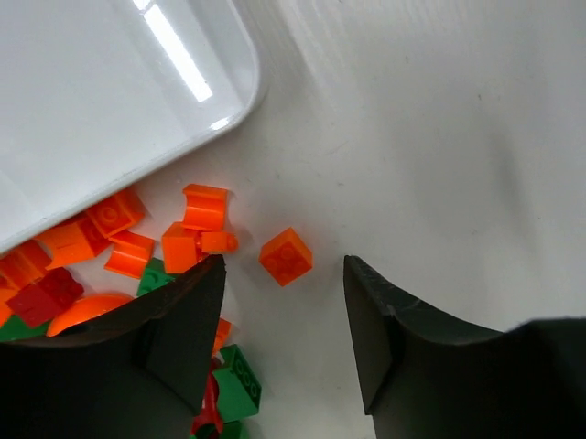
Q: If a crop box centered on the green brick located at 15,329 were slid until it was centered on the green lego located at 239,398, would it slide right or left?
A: right
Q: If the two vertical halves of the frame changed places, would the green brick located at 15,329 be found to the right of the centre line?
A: yes
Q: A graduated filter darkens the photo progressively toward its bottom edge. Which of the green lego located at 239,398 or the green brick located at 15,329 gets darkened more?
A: the green lego
